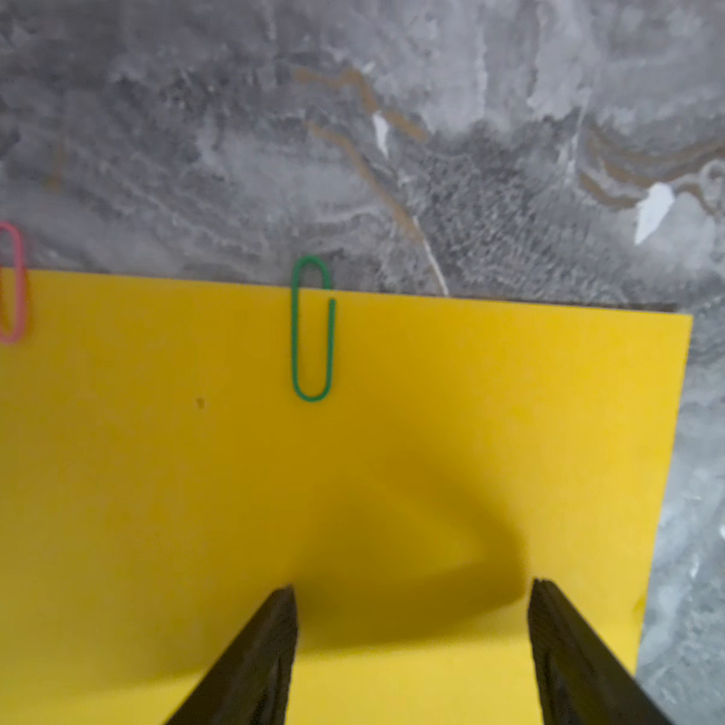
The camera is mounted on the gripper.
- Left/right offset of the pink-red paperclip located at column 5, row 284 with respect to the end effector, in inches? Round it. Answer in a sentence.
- The side-to-side move that centers the gripper on the pink-red paperclip located at column 5, row 284 is 3 in to the left.
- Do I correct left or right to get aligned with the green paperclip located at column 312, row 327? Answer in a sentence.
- To reach the green paperclip located at column 312, row 327, the hand has to go left.
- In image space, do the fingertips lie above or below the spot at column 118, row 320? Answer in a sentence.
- The fingertips appear below the spot at column 118, row 320 in the camera image.
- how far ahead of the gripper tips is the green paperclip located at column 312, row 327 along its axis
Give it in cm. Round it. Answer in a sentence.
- The approach depth from the fingertips to the green paperclip located at column 312, row 327 is about 2 cm.
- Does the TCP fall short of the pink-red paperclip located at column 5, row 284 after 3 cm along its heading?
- No.
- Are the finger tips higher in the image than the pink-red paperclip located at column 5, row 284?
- No.
